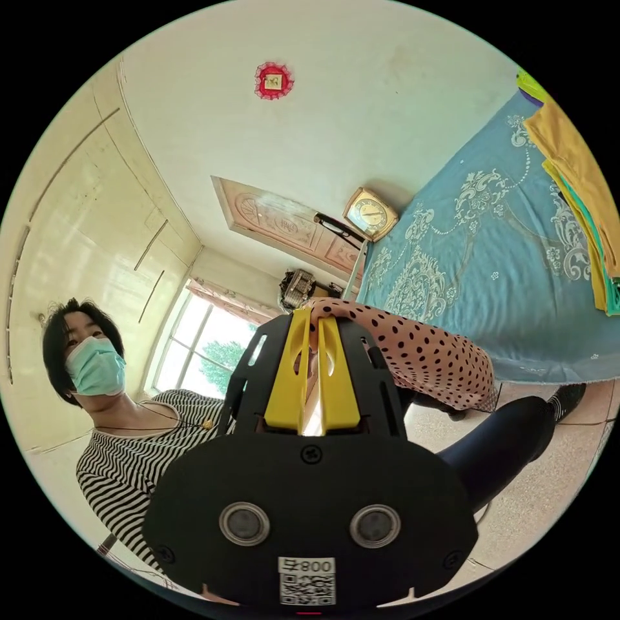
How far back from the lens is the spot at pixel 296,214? 65.0 in.
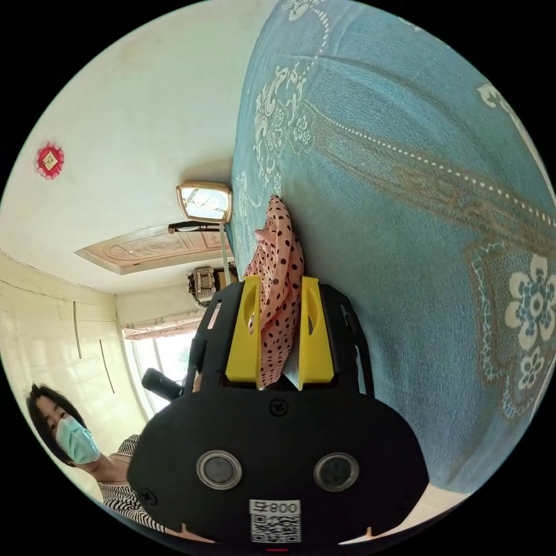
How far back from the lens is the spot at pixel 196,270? 87.2 in.
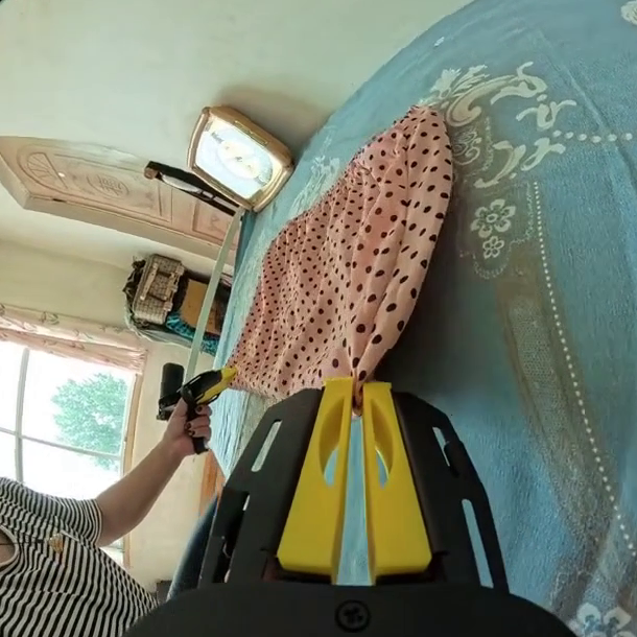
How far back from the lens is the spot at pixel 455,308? 7.4 in.
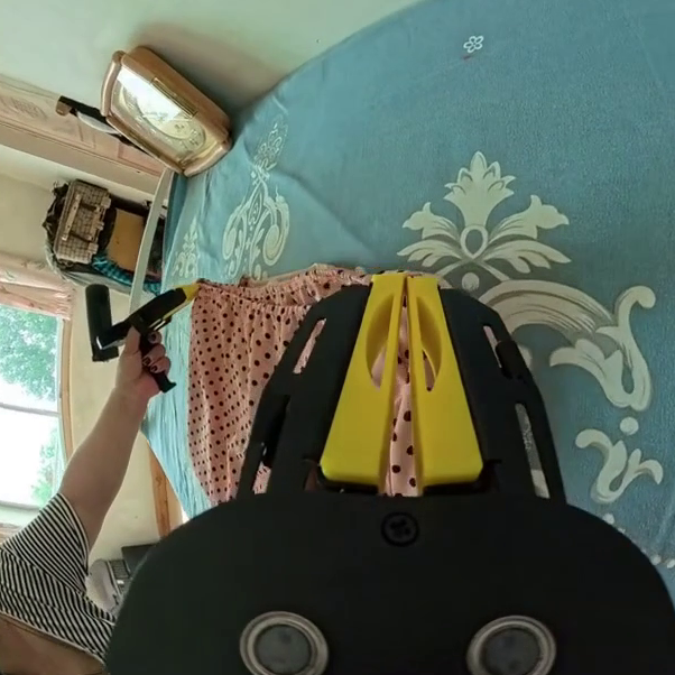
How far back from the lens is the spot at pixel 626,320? 4.8 in.
